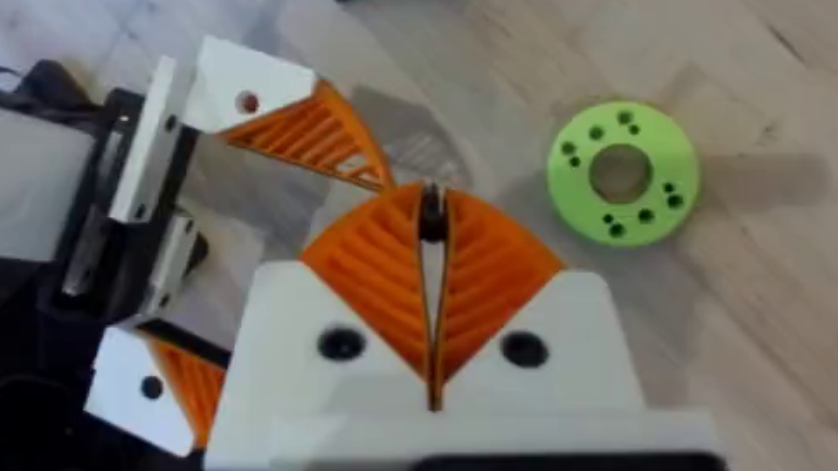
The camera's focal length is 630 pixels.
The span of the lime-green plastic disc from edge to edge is 8.8 cm.
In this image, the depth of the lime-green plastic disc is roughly 38.1 cm.
